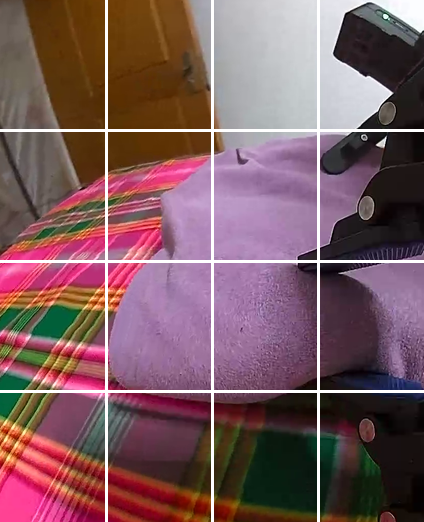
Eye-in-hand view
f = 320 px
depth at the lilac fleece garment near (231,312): 132 mm
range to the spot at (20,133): 1487 mm
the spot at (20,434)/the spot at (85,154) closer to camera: the spot at (20,434)
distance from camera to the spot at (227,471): 118 mm
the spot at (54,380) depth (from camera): 188 mm
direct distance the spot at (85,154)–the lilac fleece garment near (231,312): 1889 mm
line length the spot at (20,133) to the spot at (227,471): 1962 mm
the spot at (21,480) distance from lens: 124 mm
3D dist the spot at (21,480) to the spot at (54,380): 76 mm
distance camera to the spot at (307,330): 115 mm
